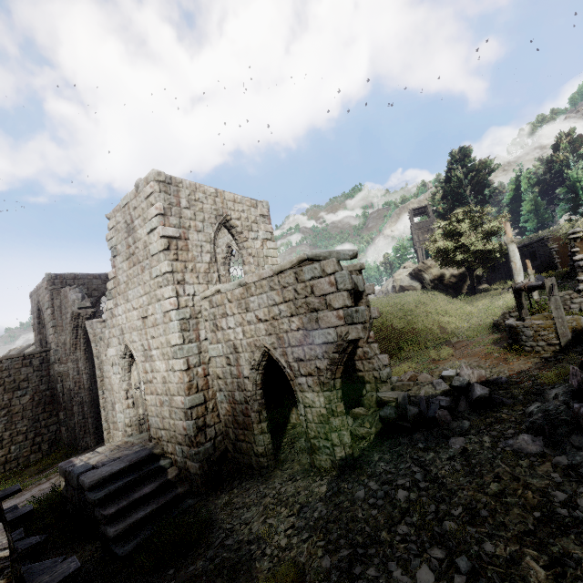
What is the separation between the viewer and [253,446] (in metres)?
9.30

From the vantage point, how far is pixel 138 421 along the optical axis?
12.5 metres

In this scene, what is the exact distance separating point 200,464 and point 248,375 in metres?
3.23

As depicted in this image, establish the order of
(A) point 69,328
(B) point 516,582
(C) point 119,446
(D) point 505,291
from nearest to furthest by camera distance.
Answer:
1. (B) point 516,582
2. (C) point 119,446
3. (A) point 69,328
4. (D) point 505,291

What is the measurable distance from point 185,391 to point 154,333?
101 inches

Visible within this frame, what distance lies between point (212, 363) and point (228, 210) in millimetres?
6498

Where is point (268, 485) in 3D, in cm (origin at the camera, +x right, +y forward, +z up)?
(-65, 817, -543)

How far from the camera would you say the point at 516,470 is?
5.21m

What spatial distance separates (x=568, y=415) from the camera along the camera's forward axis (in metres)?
5.66

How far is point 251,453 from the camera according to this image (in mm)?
9375

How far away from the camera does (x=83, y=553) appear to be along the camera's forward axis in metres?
8.20

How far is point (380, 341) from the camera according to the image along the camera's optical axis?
54.4ft

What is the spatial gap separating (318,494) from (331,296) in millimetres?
4641

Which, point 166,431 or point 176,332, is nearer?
point 176,332

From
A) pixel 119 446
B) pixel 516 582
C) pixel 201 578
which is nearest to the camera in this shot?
pixel 516 582

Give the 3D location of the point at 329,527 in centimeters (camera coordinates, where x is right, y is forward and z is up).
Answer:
(73, 566, -459)

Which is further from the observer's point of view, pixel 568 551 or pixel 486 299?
pixel 486 299

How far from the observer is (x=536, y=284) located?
9.24 metres

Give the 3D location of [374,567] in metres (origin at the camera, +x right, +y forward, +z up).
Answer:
(1.29, 4.52, -4.28)

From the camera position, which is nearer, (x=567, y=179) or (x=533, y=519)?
(x=533, y=519)

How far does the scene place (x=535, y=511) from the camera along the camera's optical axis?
4.40m

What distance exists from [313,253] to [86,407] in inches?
660

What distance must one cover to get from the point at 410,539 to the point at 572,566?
2011mm
